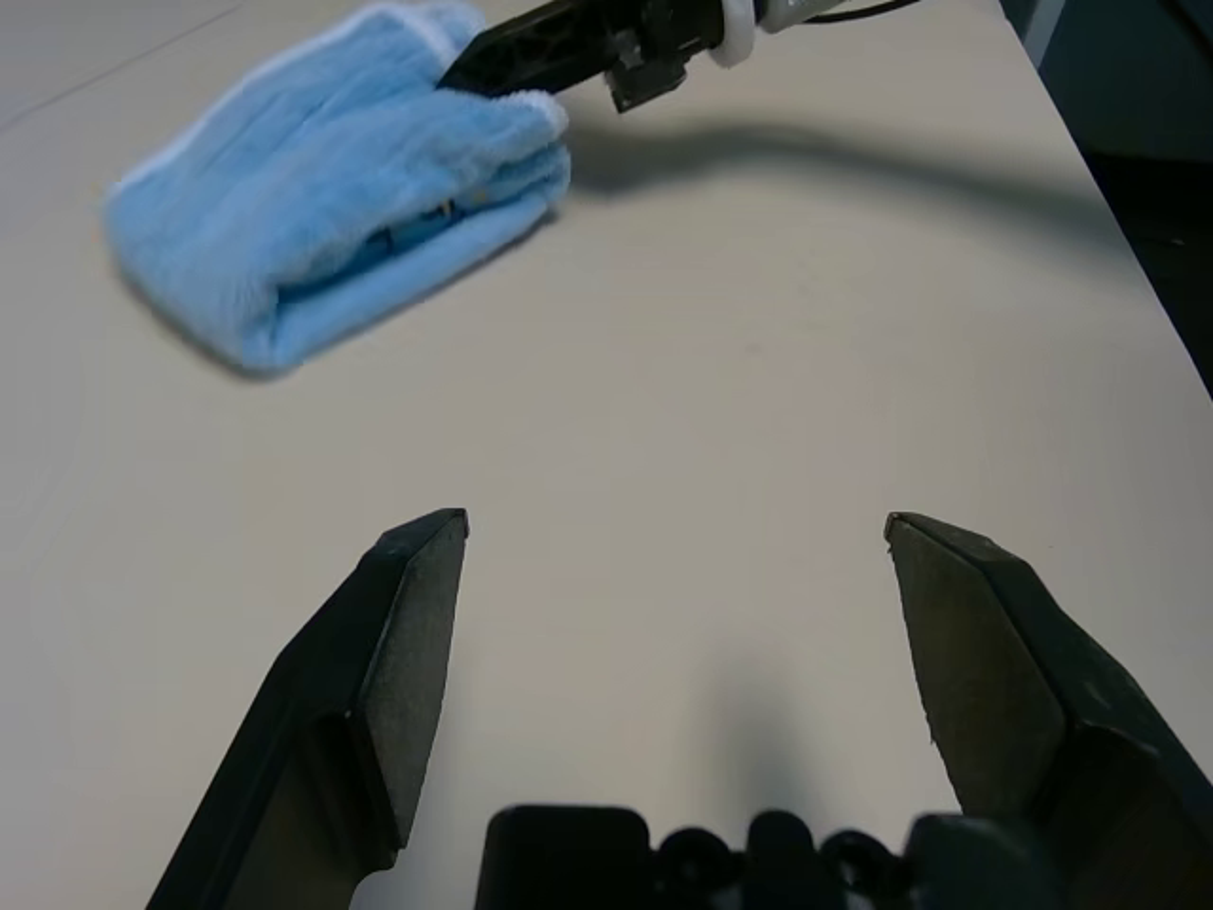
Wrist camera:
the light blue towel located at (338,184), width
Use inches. 5.9 in
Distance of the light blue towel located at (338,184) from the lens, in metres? 0.272 m
